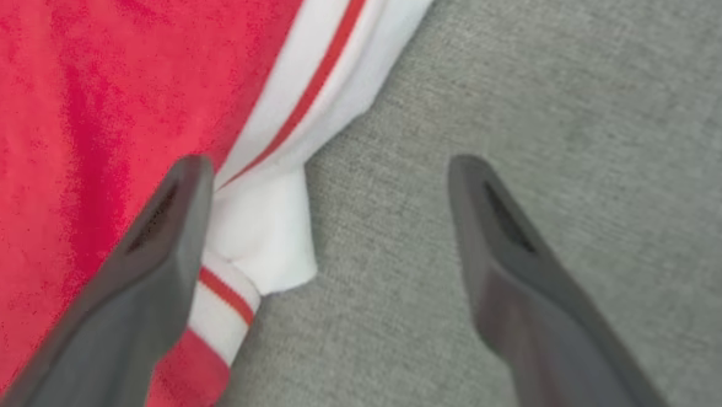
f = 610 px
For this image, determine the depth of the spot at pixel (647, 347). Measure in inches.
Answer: 6.3
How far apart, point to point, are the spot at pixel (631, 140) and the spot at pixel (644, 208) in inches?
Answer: 0.7
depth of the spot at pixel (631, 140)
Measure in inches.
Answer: 5.8
